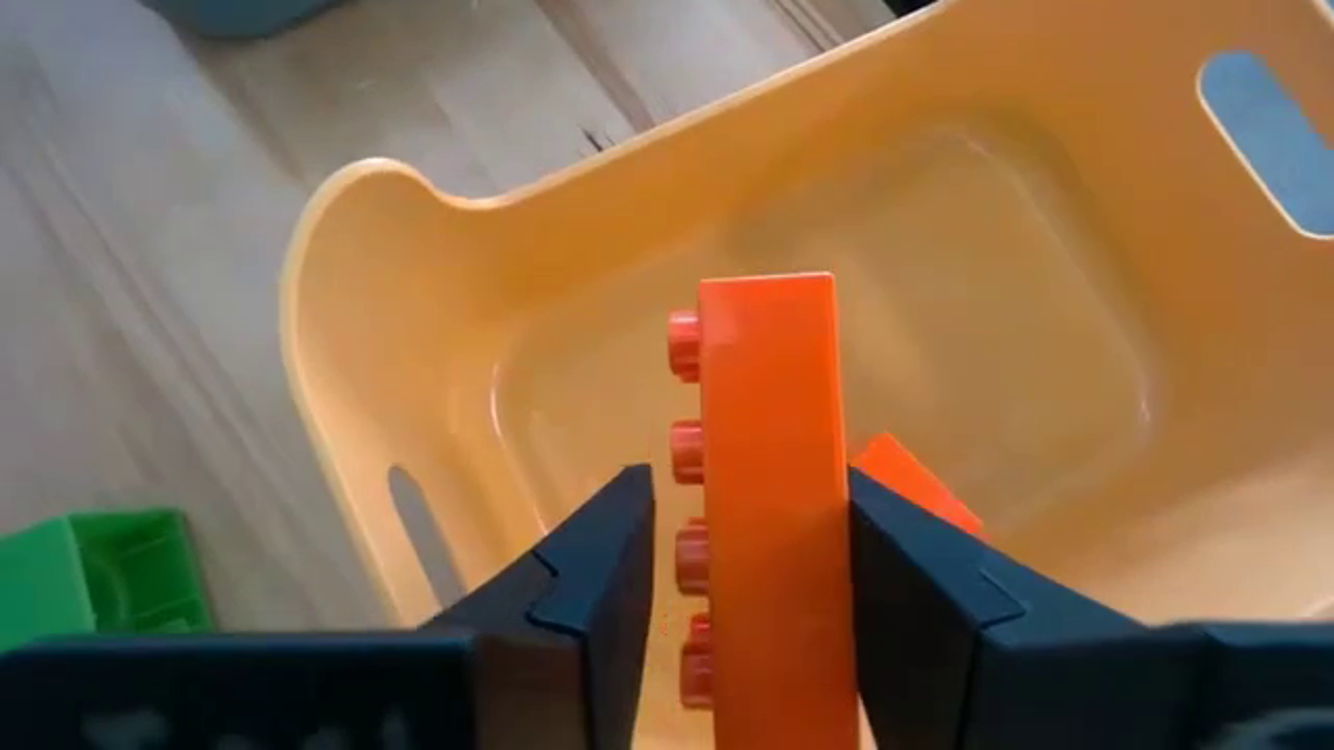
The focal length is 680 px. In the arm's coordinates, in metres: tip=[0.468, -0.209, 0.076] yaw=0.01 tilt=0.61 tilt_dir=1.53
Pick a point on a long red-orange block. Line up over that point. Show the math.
Long red-orange block: pixel (772, 490)
Spot straight below the gripper: (743, 491)
Offset right in the image: about 0.001 m
Offset up in the image: about -0.002 m
Image right, in the arm's axes = (cos(yaw), sin(yaw)) = (cos(0.01), sin(0.01)) = (1.000, 0.010)
Image up, in the arm's axes = (-sin(yaw), cos(yaw)) = (-0.010, 1.000)
Move = offset right * image right + offset up * image up = 0.001 * (1.000, 0.010) + (-0.002) * (-0.010, 1.000) = (0.001, -0.002) m
Goal = tip + move = (0.468, -0.209) + (0.001, -0.002) = (0.469, -0.211) m
Distance to move = sqrt(0.001^2 + (-0.002)^2) = 0.002 m
Already lined up (within 0.02 m)? 0.002 < 0.02, so yes
